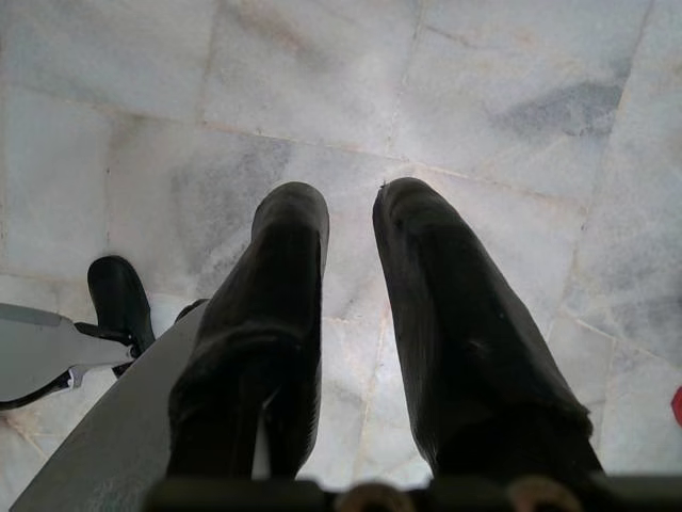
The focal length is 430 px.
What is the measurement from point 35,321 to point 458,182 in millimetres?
539

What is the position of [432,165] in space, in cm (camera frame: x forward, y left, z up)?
(63.0, -13.5, 12.2)

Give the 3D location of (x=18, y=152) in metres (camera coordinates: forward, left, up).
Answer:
(0.603, 0.457, 0.136)

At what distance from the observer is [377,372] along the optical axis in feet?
2.155

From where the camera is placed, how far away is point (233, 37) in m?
0.600

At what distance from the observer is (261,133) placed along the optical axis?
61.4 centimetres

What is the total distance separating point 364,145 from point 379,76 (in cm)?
10.1

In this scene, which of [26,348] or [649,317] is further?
[649,317]

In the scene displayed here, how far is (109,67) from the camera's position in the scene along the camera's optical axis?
597 millimetres

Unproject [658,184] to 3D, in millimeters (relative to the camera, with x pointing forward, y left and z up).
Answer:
(652, -490, 99)

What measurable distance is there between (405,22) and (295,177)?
27.2 cm

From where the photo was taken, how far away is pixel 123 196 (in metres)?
0.615

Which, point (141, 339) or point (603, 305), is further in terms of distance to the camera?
point (603, 305)

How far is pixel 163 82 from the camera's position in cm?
60.2

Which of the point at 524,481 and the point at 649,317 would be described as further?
the point at 649,317

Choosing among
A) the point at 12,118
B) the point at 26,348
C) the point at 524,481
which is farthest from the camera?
the point at 12,118

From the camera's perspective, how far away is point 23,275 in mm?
620

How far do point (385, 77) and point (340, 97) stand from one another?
7.1 centimetres

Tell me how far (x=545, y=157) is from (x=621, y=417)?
1.446 ft

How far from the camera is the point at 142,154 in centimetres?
61.0

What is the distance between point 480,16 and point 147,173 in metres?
0.532

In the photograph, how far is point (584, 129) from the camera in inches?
25.16

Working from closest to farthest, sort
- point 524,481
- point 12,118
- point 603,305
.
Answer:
point 524,481 < point 12,118 < point 603,305
